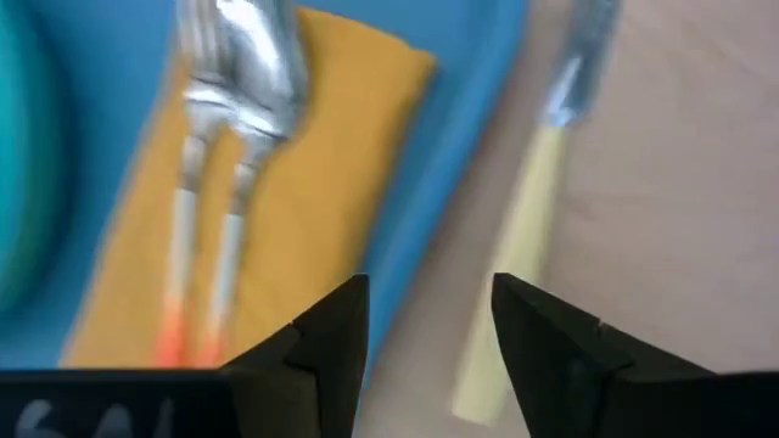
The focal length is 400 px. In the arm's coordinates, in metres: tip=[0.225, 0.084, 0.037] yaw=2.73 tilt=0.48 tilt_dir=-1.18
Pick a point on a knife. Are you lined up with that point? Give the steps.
Knife: at (525, 231)
Spot straight below the gripper: (461, 267)
Error right in the image ≈ 0.024 m
Error up in the image ≈ 0.015 m
Image right, in the arm's axes = (cos(yaw), sin(yaw)) = (cos(2.73), sin(2.73)) = (-0.916, 0.400)
Image up, in the arm's axes = (-sin(yaw), cos(yaw)) = (-0.400, -0.916)
Move = error right · image right + error up · image up = 0.024 · (-0.916, 0.400) + 0.015 · (-0.400, -0.916) = (-0.028, -0.004) m
Goal = tip + move = (0.225, 0.084) + (-0.028, -0.004) = (0.197, 0.080) m
Distance to move = √((-0.028)² + (-0.004)²) = 0.028 m
Lined up (within 0.02 m)? 0.028 ≥ 0.02, so no
